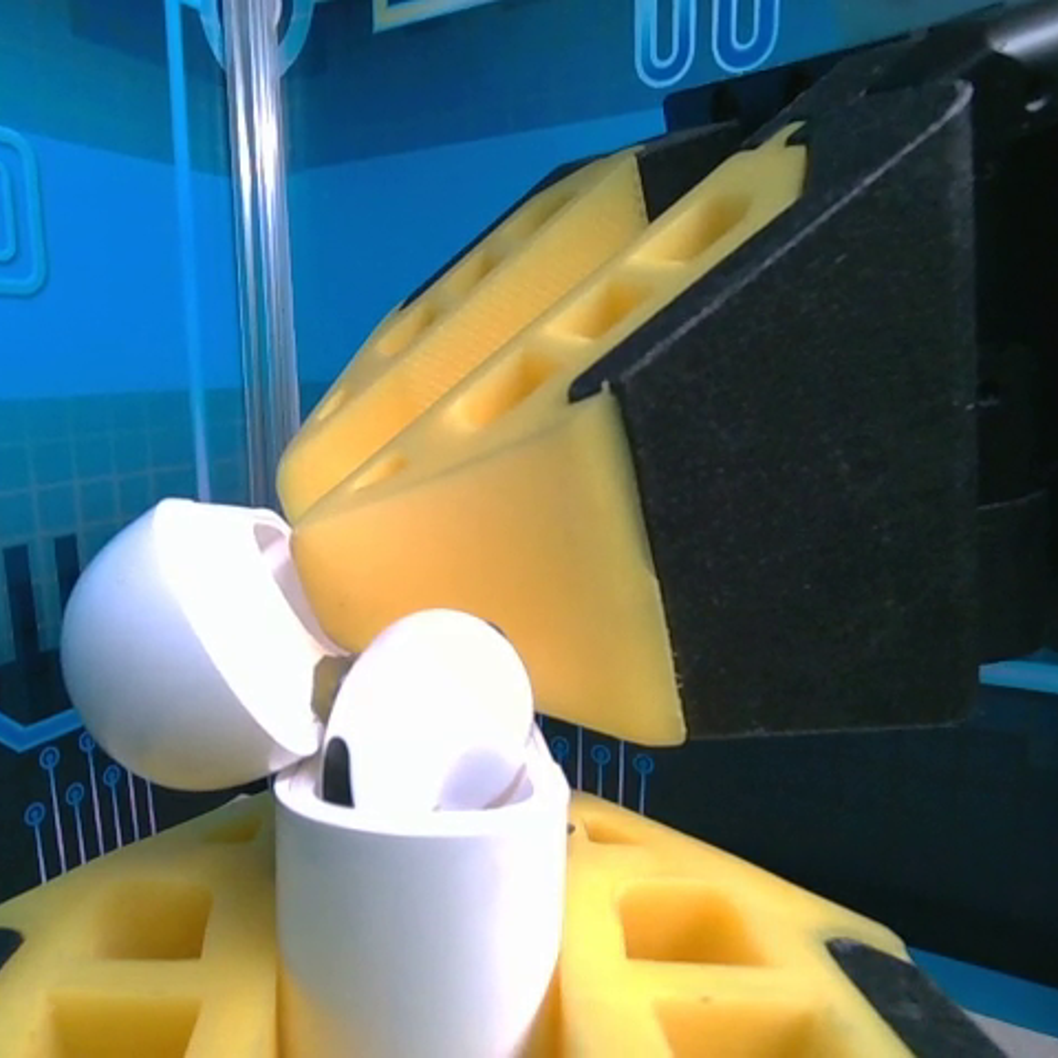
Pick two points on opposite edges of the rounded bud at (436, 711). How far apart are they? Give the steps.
True size ~ 1.5 cm
Edge pixels: (331, 711), (532, 711)
Size in the image = 532 - 331 = 201 px
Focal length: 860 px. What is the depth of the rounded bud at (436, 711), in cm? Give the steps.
Depth = focal length * true size / size in the image = 860 * 1.5 / 201 = 6.4 cm
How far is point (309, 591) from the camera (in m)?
0.088
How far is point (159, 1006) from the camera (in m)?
0.054
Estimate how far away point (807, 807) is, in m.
0.639
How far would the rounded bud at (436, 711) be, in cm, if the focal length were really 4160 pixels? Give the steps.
Depth = focal length * true size / size in the image = 4160 * 1.5 / 201 = 31.0 cm
